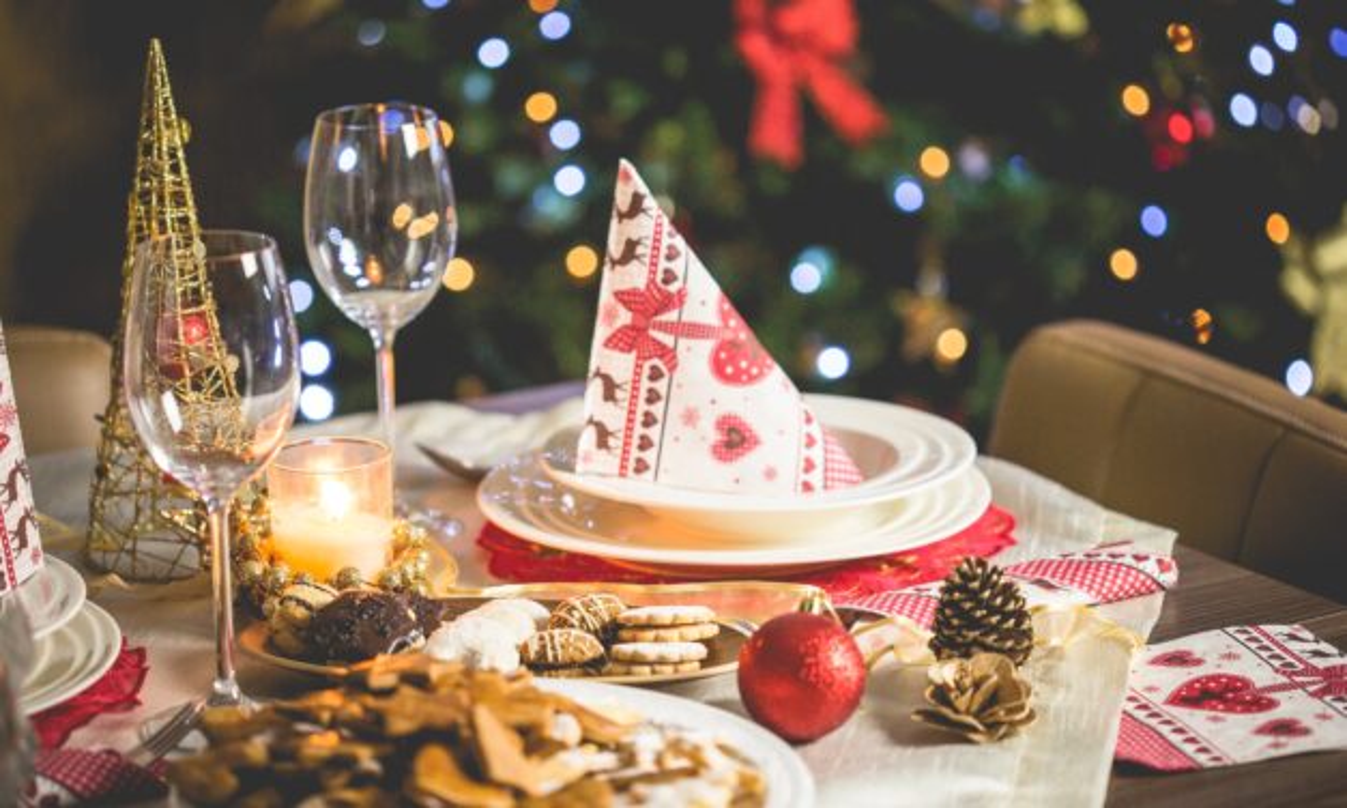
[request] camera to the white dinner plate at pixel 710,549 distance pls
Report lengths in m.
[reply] 1.40 m.
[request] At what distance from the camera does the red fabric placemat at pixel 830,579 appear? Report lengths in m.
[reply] 1.39 m.
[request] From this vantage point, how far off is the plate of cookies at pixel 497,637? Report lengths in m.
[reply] 1.22 m.
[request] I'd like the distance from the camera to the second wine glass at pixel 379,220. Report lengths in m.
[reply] 1.43 m.
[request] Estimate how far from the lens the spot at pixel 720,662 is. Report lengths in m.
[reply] 1.24 m.
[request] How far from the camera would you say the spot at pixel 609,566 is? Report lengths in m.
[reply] 1.41 m.
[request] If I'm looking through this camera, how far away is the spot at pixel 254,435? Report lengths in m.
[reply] 1.18 m.
